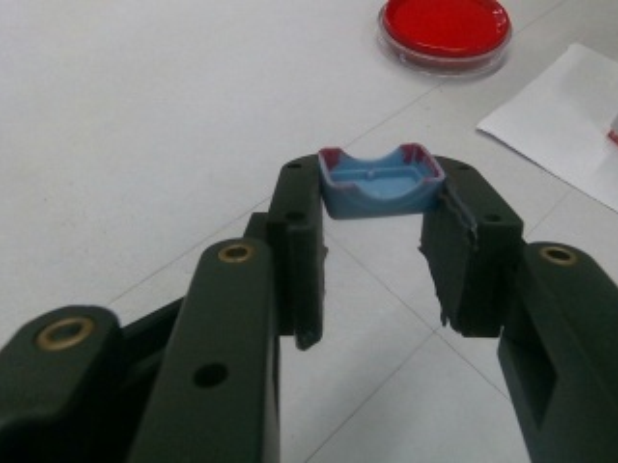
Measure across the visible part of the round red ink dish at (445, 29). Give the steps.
Real span ≈ 7.3 cm
Edge pixels: (387, 34), (510, 34)
Span in pixels = 510 − 387 = 123 px
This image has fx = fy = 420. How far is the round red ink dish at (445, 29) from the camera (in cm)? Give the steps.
Distance = focal length × real span / span in pixels = 420 × 7.3 / 123 = 24.9 cm
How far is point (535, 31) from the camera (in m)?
0.269
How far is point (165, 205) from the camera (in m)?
0.187
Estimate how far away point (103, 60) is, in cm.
24.6
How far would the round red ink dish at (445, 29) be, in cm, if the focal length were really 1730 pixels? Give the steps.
Distance = focal length × real span / span in pixels = 1730 × 7.3 / 123 = 102.7 cm
